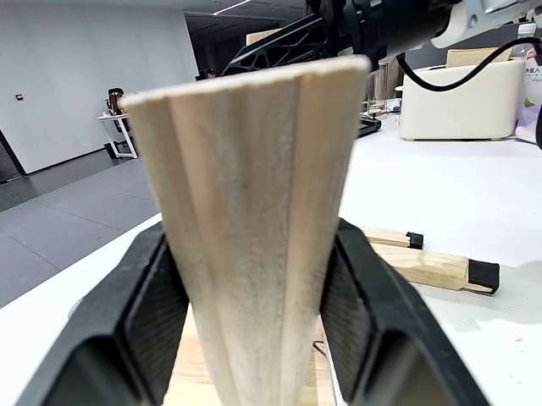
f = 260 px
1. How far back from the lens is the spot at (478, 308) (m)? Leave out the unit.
0.228
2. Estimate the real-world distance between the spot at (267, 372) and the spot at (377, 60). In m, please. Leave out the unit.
0.210
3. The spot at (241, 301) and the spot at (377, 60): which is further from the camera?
spot at (377, 60)
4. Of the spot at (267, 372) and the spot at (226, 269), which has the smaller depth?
spot at (226, 269)
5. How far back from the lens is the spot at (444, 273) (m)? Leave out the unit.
0.249
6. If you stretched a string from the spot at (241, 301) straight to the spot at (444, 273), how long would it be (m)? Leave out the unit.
0.256
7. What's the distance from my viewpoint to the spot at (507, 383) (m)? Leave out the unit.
0.174
